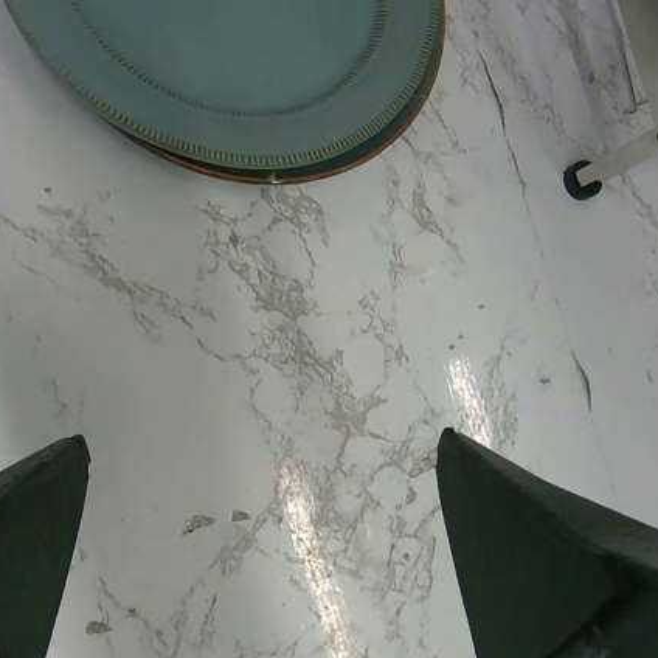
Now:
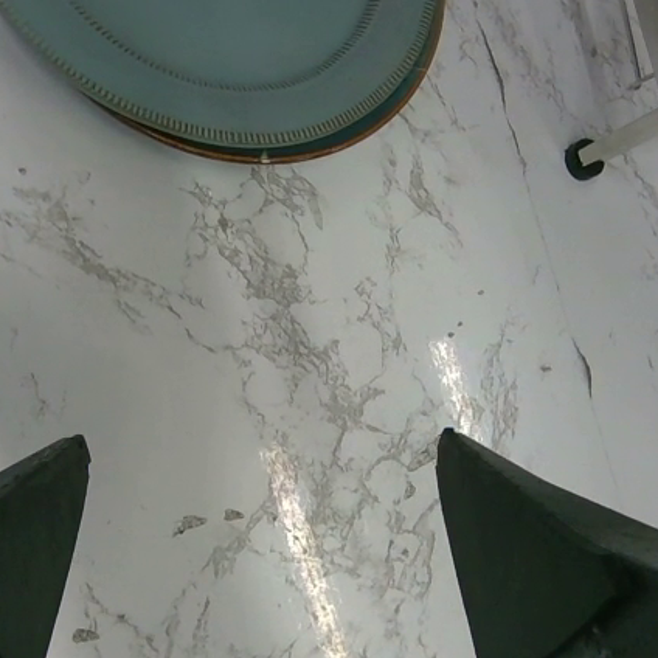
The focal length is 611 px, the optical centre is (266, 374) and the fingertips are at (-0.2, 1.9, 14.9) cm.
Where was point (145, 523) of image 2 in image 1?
[156, 522]
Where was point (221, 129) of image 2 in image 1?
[232, 151]
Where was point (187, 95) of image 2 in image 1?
[201, 121]
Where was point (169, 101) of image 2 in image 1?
[184, 126]
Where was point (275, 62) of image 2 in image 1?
[284, 90]
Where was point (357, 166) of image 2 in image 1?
[362, 187]
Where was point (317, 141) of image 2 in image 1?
[323, 163]
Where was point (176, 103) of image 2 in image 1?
[190, 127]
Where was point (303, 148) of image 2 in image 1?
[309, 169]
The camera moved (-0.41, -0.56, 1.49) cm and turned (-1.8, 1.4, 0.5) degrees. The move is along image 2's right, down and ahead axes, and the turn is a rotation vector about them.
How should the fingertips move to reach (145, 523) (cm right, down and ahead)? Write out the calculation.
Match in image 1: (156, 522)
Lens distortion: small
Without the rotation = (156, 522) rotated by (1.8, -1.4, -0.5) degrees = (143, 503)
Disparity in y = 503 - 523 = -20 px
Pixels from centre = 503 - 374 = 129 px
Depth = (focal length * move down - pixels from centre * move ahead) / disparity = (611 * (-0.56) - 129 * 1.49) / (-20) = (-342.16 - 192.21) / (-20) = -534.37 / (-20) = 26.7 cm
Right of the camera = (x - centre x) * depth / focal length = (145 - 266) * 26.7 / 611 = -5.3 cm
Down from the camera = (y - centre y) * depth / focal length = (523 - 374) * 26.7 / 611 = 6.5 cm
Offset = (right, down, depth) - fingertips = (-5.3, 6.5, 26.7) - (-0.2, 1.9, 14.9) = (-5.1, 4.6, 11.8) cm
Is that point where the fingertips would close? no
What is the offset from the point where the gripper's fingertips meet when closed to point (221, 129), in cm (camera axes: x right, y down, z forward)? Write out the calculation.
Match in image 1: (232, 151)
Lens distortion: small
Without the rotation = (232, 151) rotated by (1.8, -1.4, -0.5) degrees = (214, 129)
Disparity in x = 214 - 221 = -7 px, too small to triangulate
Depth by eye: about 25.4 cm
Right of the camera = (x - centre x) * depth / focal length = (221 - 266) * 25.4 / 611 = -1.9 cm
Down from the camera = (y - centre y) * depth / focal length = (129 - 374) * 25.4 / 611 = -10.2 cm
Offset = (right, down, depth) - fingertips = (-1.9, -10.2, 25.4) - (-0.2, 1.9, 14.9) = (-1.7, -12.1, 10.5) cm
Is that point where the fingertips would close? no
